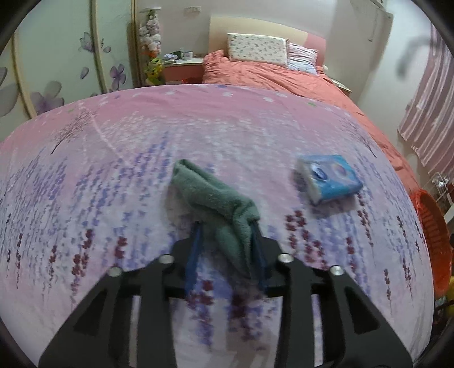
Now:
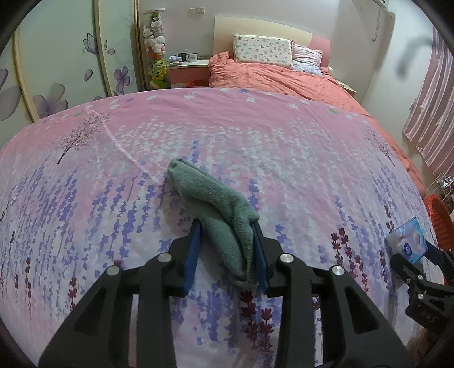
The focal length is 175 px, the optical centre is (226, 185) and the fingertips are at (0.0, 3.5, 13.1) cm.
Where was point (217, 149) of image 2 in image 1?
[184, 138]
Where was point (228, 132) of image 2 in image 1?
[197, 123]
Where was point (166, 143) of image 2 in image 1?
[142, 134]
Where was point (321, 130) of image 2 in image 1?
[292, 120]
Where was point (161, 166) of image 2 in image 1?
[134, 153]
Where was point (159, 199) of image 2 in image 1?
[129, 179]
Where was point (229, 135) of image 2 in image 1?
[197, 125]
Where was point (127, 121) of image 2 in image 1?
[112, 116]
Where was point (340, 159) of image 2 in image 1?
[309, 147]
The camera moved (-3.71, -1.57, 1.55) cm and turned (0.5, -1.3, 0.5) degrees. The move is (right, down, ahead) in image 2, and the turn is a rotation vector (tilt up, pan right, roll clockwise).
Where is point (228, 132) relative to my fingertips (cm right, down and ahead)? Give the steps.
In image 1: (197, 123)
Lens distortion: too large to triangulate
Estimated depth ≈ 20.8 cm
Right of the camera ≈ 0.3 cm
Down from the camera ≈ -6.5 cm
Offset = (right, down, depth) - fingertips = (0.3, -6.5, 20.8) - (0.0, 3.5, 13.1) = (0.3, -10.0, 7.7) cm
Between the fingers? no
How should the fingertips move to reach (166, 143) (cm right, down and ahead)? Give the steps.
In image 1: (142, 134)
Lens distortion: too large to triangulate
Estimated depth ≈ 18.9 cm
Right of the camera ≈ -6.8 cm
Down from the camera ≈ -4.8 cm
Offset = (right, down, depth) - fingertips = (-6.8, -4.8, 18.9) - (0.0, 3.5, 13.1) = (-6.8, -8.3, 5.8) cm
Between the fingers? no
